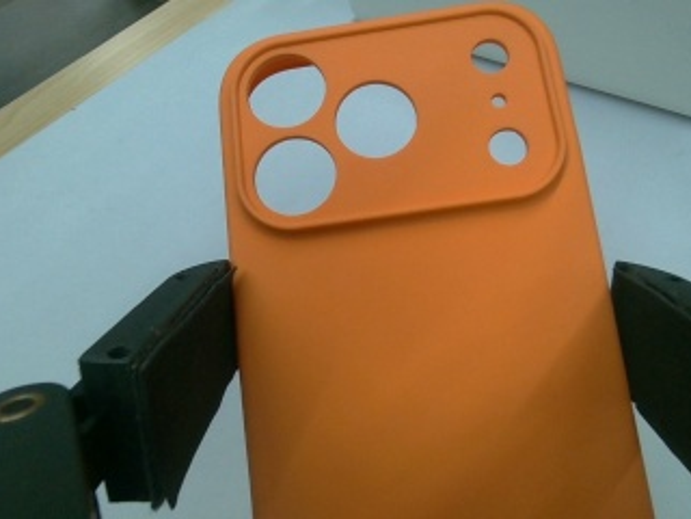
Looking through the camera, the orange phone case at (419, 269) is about 8.5 cm away.
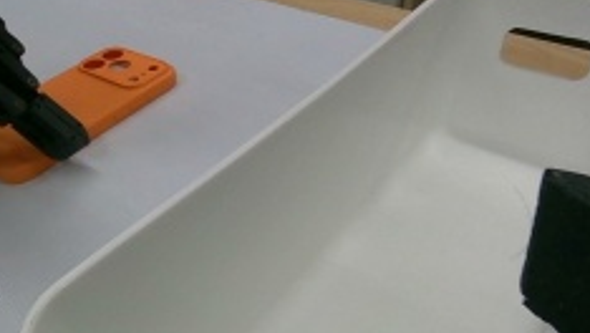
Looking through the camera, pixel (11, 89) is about 28.3 cm away.
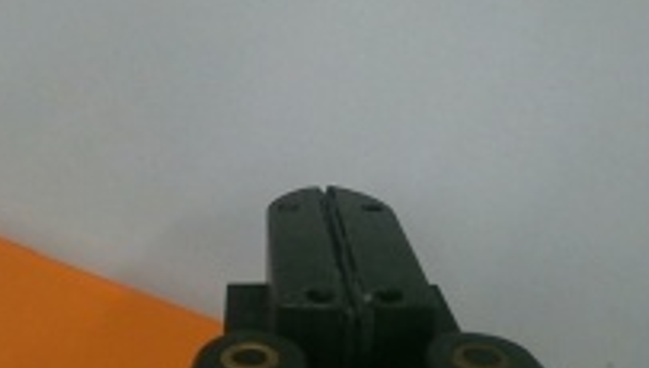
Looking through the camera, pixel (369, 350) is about 7.0 cm away.
